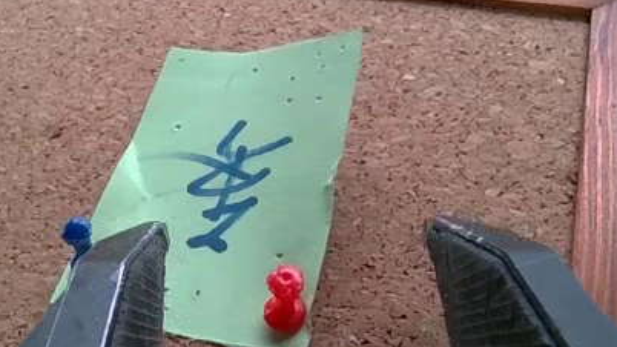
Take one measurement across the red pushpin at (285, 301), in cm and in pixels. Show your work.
Actual size ~ 1.2 cm
Edge pixels: (285, 266), (285, 333)
Size in pixels = 333 - 266 = 67 px
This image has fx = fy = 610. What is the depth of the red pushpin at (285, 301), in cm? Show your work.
Distance from the camera = focal length * actual size / size in pixels = 610 * 1.2 / 67 = 10.9 cm
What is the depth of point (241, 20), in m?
0.170
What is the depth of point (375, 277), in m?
0.113
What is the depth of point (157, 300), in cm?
9.3
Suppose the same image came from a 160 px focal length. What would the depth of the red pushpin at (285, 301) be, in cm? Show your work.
Distance from the camera = focal length * actual size / size in pixels = 160 * 1.2 / 67 = 2.9 cm
